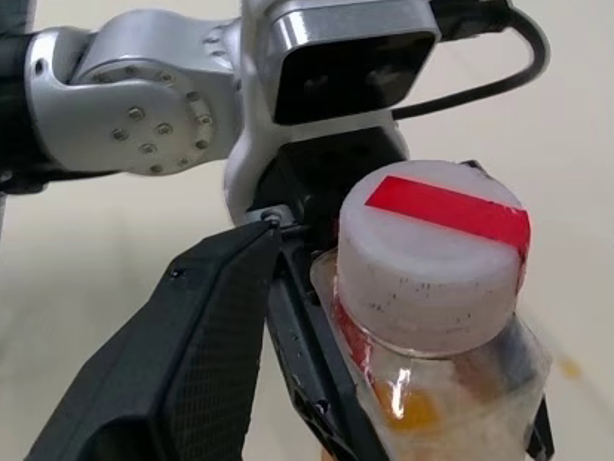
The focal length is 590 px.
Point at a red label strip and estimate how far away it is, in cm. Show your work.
Location: (447, 208)
Opposite edges: (379, 183), (528, 238)
Size in the image = √((528 - 379)² + (238 - 183)²) = 159 px
Physical size ≈ 3.3 cm
Depth = focal length · physical size / size in the image = 590 · 3.3 / 159 = 12.2 cm
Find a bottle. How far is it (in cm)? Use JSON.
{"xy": [447, 363], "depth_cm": 12.0}
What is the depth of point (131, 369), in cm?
6.2
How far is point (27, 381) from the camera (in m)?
0.271
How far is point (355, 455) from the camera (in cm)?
11.8
